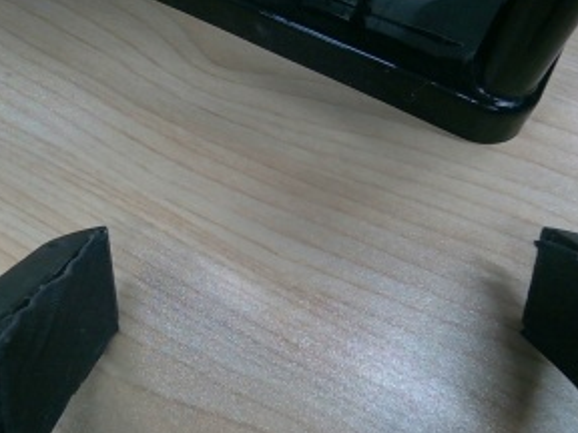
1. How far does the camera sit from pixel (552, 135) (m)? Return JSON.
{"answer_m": 0.120}
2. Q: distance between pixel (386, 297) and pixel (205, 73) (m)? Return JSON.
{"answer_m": 0.083}
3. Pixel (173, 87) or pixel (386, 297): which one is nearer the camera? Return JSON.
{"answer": "pixel (386, 297)"}
